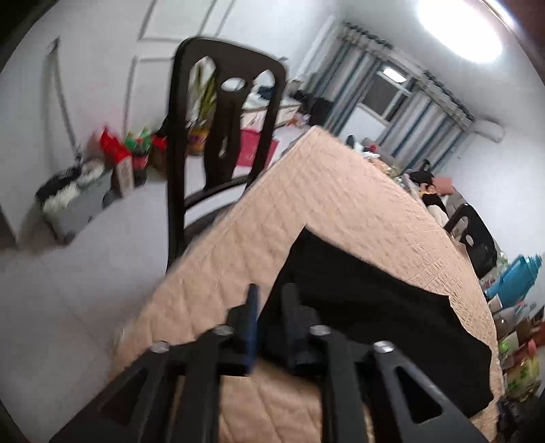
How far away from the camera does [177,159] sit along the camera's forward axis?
398 millimetres

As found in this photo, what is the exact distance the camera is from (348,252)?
0.257m

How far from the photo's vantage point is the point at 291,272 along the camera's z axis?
0.201m

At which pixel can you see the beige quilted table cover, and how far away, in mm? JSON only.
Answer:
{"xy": [323, 204], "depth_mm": 309}

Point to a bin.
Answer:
[68,201]

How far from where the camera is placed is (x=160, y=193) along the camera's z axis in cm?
116.5

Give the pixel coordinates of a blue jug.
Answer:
[514,278]

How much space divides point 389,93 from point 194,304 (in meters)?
4.721

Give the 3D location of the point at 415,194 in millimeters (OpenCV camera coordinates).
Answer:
(2051, -557, 2383)

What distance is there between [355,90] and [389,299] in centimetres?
441.1

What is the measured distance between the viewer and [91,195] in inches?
29.38

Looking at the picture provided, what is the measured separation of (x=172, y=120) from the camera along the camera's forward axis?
339mm

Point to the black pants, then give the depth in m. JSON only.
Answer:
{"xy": [381, 306], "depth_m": 0.218}

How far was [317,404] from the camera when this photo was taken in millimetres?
123

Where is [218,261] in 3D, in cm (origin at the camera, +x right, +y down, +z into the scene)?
(-4.4, 2.3, 17.5)

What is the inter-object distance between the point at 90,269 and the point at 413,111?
16.465ft

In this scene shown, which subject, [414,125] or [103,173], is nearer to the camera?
[103,173]

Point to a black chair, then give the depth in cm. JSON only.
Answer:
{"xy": [224, 136], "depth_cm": 51.7}

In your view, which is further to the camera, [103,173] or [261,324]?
[103,173]

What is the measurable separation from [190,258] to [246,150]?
5.371ft

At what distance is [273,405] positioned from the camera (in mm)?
114

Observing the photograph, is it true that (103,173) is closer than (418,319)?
No
